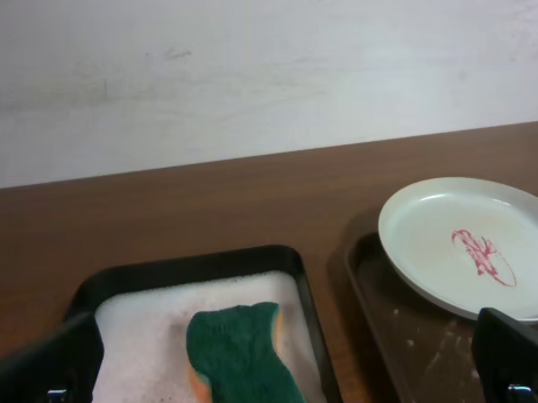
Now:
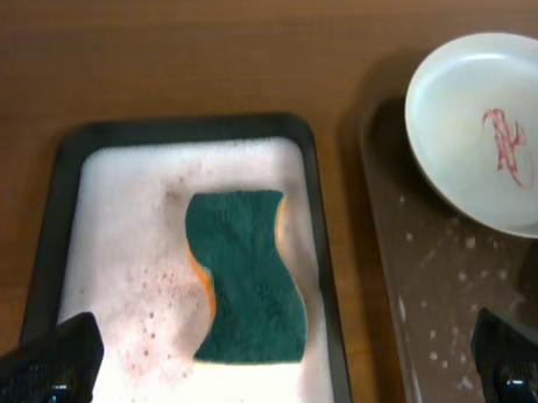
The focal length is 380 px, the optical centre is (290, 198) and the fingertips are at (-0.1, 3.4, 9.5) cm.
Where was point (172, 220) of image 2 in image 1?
[175, 348]
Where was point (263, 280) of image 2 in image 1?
[262, 384]
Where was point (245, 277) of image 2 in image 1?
[243, 382]
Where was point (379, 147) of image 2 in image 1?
[365, 272]
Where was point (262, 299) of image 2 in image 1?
[262, 402]
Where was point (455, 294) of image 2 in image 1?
[474, 393]
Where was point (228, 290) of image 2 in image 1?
[226, 393]
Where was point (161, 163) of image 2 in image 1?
[167, 302]
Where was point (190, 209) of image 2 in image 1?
[191, 325]
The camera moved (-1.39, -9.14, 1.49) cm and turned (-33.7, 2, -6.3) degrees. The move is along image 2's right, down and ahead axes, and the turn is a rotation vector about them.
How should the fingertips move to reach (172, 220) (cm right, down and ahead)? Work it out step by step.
In image 1: (175, 348)
Lens distortion: small
Corrected for the turn = (175, 348) rotated by (33.7, -2, 6.3) degrees = (162, 103)
Shift in y = 103 - 220 = -117 px
Pixels from centre = 103 - 198 = -95 px
Depth = (focal length * move down - pixels from centre * move ahead) / shift = (380 * (-9.14) - (-95) * 1.49) / (-117) = (-3473.2 - (-141.55)) / (-117) = -3331.65 / (-117) = 28.5 cm
Right of the camera = (x - centre x) * depth / focal length = (172 - 290) * 28.5 / 380 = -8.8 cm
Down from the camera = (y - centre y) * depth / focal length = (220 - 198) * 28.5 / 380 = 1.6 cm
Offset = (right, down, depth) - fingertips = (-8.8, 1.6, 28.5) - (-0.1, 3.4, 9.5) = (-8.7, -1.8, 19.0) cm
Is that point where the fingertips would close? no
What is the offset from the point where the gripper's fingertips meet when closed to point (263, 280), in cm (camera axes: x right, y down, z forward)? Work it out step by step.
In image 1: (262, 384)
Lens distortion: small
Corrected for the turn = (262, 384) rotated by (33.7, -2, 6.3) degrees = (245, 143)
Shift in y = 143 - 280 = -137 px
Pixels from centre = 143 - 198 = -55 px
Depth = (focal length * move down - pixels from centre * move ahead) / shift = (380 * (-9.14) - (-55) * 1.49) / (-137) = (-3473.2 - (-81.95)) / (-137) = -3391.25 / (-137) = 24.8 cm
Right of the camera = (x - centre x) * depth / focal length = (263 - 290) * 24.8 / 380 = -1.8 cm
Down from the camera = (y - centre y) * depth / focal length = (280 - 198) * 24.8 / 380 = 5.4 cm
Offset = (right, down, depth) - fingertips = (-1.8, 5.4, 24.8) - (-0.1, 3.4, 9.5) = (-1.7, 2.0, 15.3) cm
Is that point where the fingertips would close? no
